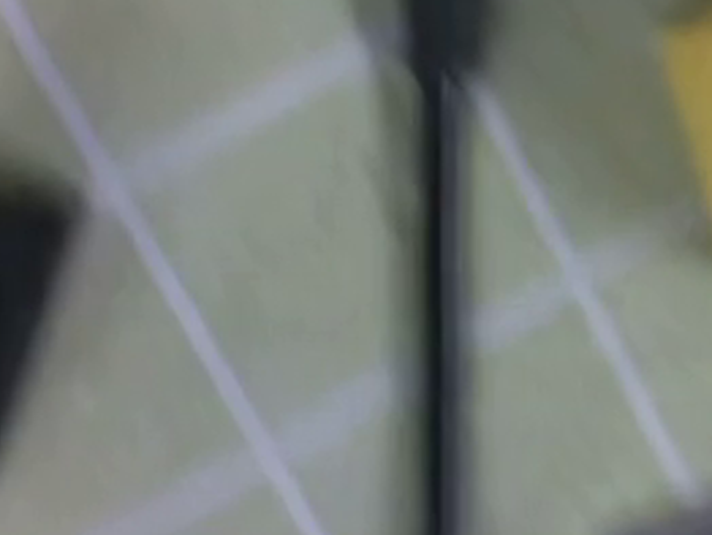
Input: Does the camera see pixel 705,329 from a shorter distance than pixel 25,240?
Output: No.
Input: I'd like the distance from the camera to pixel 661,530.
Output: About 0.230 metres.
Input: how about pixel 161,1, is it farther than 0.4 metres from the camera
Output: No.
Input: What's the range from the camera to pixel 286,150?
Output: About 0.219 metres.
Input: Estimate the real-world distance between pixel 25,240 and pixel 286,150.
Output: About 0.042 metres.
Input: What's the camera depth reading for pixel 675,310?
Output: About 0.227 metres.
Input: How far back from the lens is pixel 207,226?
Output: About 0.219 metres.
